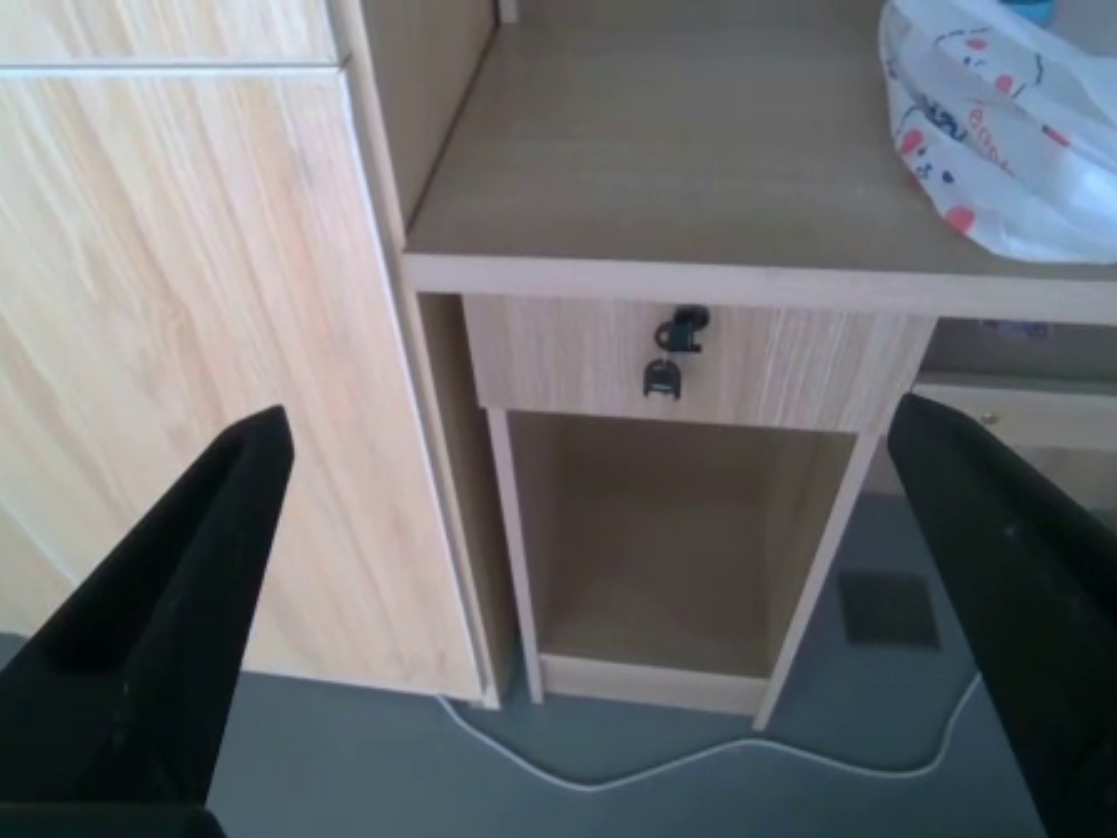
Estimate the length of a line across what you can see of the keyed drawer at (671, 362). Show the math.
Real span ≈ 28.0 cm
Edge pixels: (472, 352), (912, 375)
Apparent span = √((912 − 472)² + (375 − 352)²) = 441 px
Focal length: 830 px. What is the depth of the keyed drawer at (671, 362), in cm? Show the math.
Distance = focal length × real span ÷ apparent span = 830 × 28.0 ÷ 441 = 52.7 cm
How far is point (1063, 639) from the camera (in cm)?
9.0
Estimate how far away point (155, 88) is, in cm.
42.9
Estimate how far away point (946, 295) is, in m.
0.457
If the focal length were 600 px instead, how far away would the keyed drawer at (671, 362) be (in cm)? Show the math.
Distance = focal length × real span ÷ apparent span = 600 × 28.0 ÷ 441 = 38.1 cm
